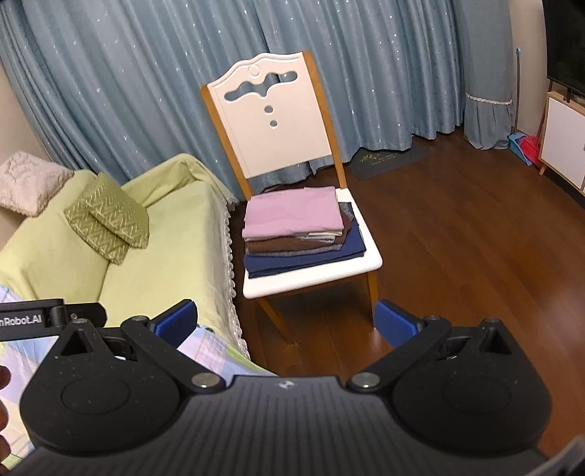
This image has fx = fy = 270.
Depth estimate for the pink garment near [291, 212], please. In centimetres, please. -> The depth is 69.2 centimetres.
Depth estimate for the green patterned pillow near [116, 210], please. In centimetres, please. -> The depth is 96.6 centimetres.
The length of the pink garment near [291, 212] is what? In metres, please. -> around 0.242 metres
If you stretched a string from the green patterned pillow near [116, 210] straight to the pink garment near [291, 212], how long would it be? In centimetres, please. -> Close to 77.4 centimetres.
